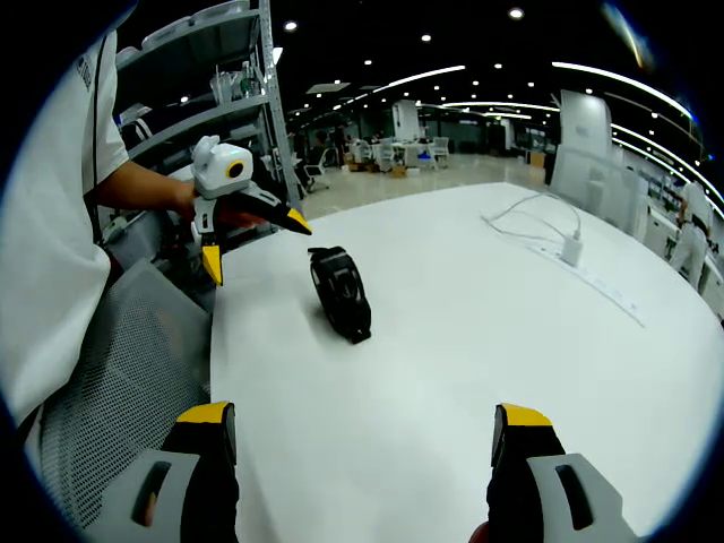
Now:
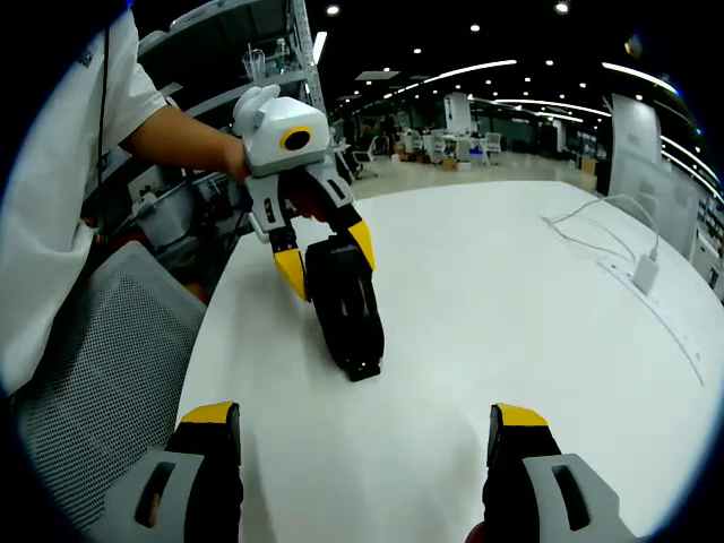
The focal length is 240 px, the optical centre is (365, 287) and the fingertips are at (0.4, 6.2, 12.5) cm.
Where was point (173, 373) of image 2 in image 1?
[188, 374]
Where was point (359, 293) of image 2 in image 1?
[354, 282]
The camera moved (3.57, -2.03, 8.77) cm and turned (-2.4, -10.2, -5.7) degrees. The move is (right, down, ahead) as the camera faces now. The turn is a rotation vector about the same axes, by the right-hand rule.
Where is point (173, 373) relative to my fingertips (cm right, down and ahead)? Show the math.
Same point in image 1: (188, 374)
Lens distortion: too large to triangulate
Estimated depth: about 20.6 cm
Right of the camera: about -23.1 cm
Down from the camera: about 10.5 cm
From the fingertips = (right, down, depth) - fingertips = (-23.1, 10.5, 20.6) - (0.4, 6.2, 12.5) = (-23.5, 4.3, 8.1) cm
Between the fingers? no
